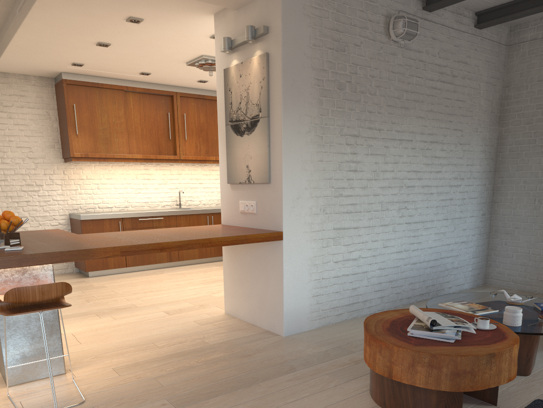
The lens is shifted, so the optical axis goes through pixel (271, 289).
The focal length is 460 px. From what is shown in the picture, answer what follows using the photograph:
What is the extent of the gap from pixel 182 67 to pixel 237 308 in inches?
139

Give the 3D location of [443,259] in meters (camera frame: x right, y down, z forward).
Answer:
(1.98, -0.35, 5.32)

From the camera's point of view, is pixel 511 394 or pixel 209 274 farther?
pixel 209 274

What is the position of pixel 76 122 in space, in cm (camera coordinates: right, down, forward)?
(-271, -232, 642)

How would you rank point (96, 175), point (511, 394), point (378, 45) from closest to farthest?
point (511, 394) → point (378, 45) → point (96, 175)

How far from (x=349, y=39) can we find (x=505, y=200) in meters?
2.96

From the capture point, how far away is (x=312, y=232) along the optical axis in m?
4.04

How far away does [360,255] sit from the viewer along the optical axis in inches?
176

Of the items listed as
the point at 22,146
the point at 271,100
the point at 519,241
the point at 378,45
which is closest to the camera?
the point at 271,100

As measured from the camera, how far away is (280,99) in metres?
3.63

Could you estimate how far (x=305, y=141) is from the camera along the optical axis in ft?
12.6

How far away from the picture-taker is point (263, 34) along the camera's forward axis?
12.0 feet

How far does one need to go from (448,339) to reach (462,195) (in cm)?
334

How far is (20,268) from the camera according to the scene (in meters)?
3.02

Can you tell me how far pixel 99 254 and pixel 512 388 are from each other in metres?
2.80

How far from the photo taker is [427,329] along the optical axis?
2607mm

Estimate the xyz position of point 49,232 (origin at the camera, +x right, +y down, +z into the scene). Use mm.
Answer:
(-1913, -494, 3986)

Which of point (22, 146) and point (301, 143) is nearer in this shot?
point (301, 143)

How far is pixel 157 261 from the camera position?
734 cm

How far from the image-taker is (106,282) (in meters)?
6.41

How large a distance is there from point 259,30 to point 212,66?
7.53 feet

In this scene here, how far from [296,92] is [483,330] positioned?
2.31 metres
